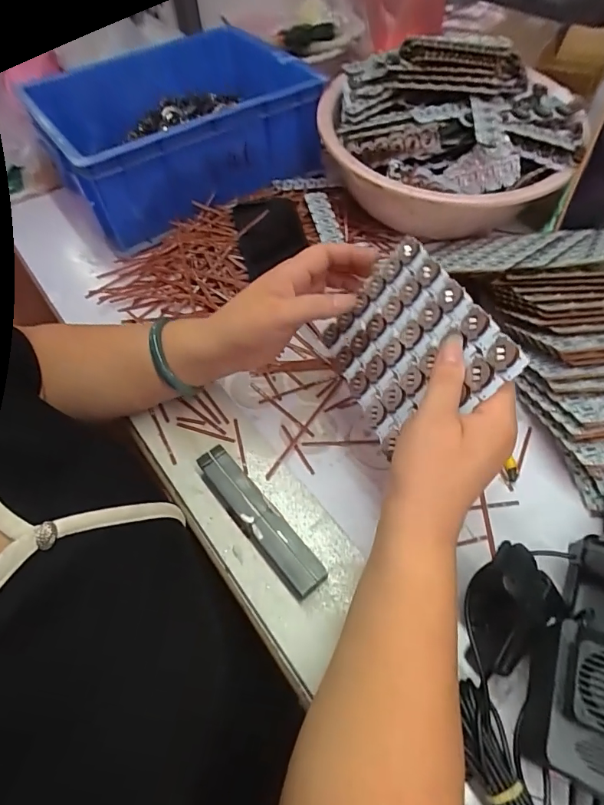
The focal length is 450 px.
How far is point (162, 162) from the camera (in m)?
0.577
